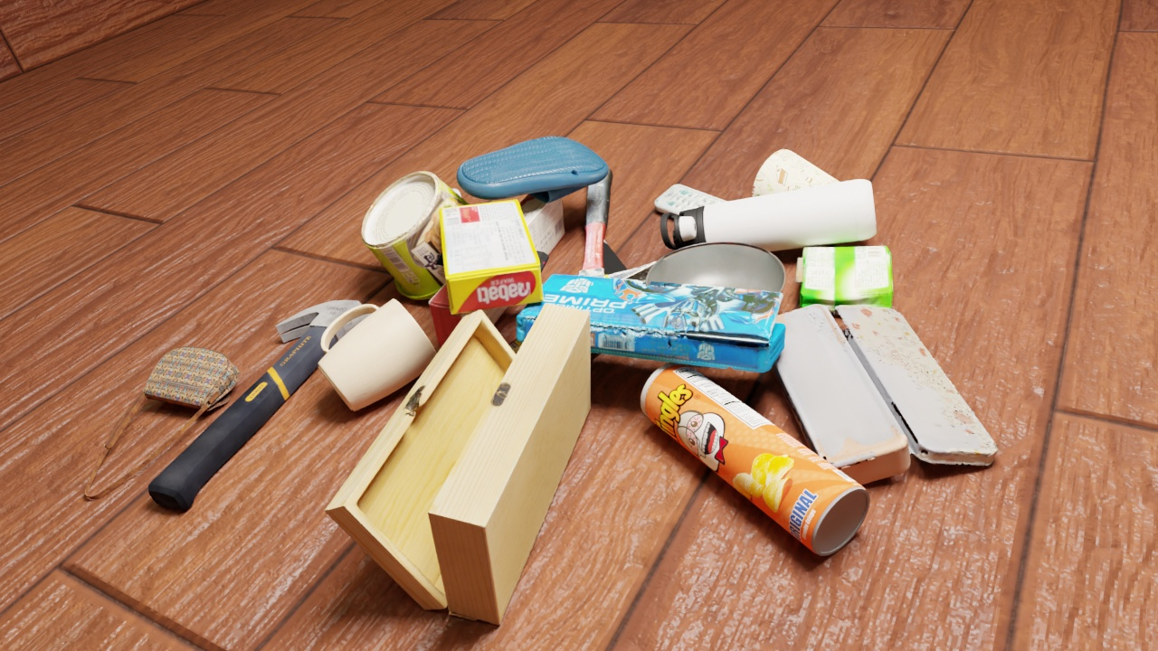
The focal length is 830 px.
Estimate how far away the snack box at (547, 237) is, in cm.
99.3
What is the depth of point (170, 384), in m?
0.859
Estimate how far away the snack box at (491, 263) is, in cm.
86.6
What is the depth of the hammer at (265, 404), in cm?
88.7
